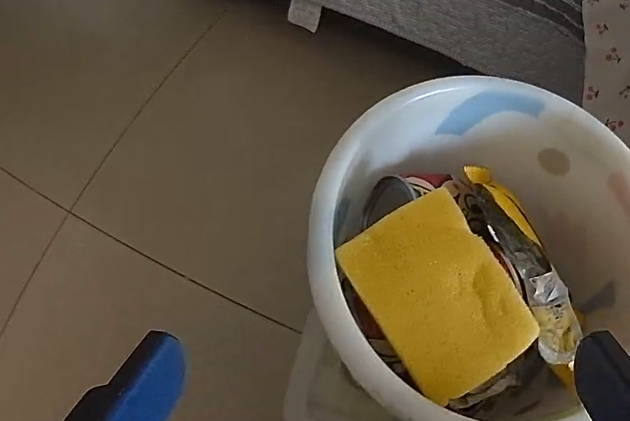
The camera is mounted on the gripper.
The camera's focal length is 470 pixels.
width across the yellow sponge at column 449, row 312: 5.8cm
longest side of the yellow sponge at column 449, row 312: 8.1cm
